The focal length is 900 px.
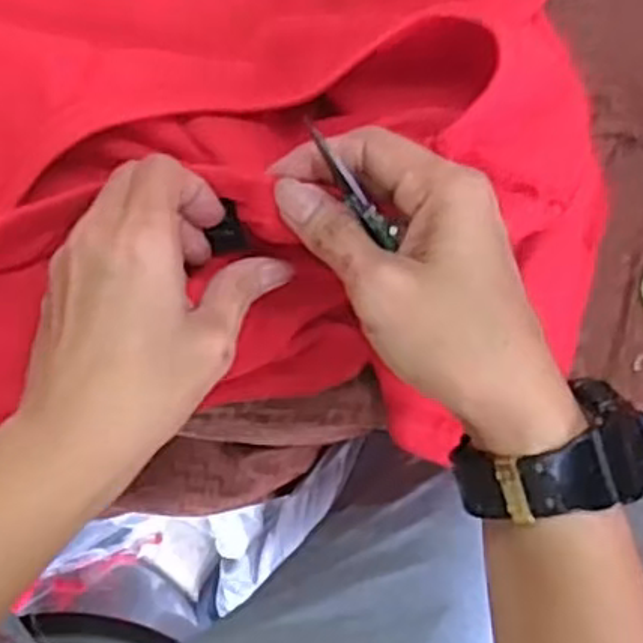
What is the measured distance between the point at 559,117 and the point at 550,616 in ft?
0.672

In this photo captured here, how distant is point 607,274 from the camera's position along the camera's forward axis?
51.0cm

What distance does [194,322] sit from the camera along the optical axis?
0.354 m

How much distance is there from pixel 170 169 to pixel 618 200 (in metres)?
0.264

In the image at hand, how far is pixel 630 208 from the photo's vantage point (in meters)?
0.519

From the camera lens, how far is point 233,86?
0.413 m

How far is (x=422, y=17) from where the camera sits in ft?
1.344

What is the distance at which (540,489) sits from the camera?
333 mm

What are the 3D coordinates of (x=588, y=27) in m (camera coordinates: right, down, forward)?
(0.138, -0.156, 0.533)

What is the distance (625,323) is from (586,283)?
1.29 inches

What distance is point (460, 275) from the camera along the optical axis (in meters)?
0.336

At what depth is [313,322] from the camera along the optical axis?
42.1cm

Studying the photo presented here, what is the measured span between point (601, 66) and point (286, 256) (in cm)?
22.5

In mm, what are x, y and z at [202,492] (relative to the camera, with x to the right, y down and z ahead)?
(-108, 153, 792)

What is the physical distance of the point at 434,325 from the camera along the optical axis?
13.15 inches

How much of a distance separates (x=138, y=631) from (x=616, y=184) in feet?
1.305

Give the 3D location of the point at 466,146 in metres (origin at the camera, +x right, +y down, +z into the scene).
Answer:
(0.058, -0.073, 0.406)
